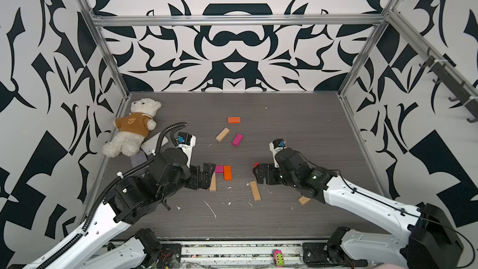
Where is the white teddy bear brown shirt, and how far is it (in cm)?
(132, 127), 99.7 cm
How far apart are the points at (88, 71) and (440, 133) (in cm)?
129.0
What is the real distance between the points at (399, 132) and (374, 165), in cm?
21.9
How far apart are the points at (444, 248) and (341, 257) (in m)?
0.28
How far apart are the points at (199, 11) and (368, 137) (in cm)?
96.1
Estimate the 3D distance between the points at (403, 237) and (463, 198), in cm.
37.8
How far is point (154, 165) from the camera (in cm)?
48.7
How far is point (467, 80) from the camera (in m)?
0.64
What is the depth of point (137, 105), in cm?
104.1
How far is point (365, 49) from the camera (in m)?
1.05
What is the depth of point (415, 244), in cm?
41.0
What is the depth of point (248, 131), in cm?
109.7
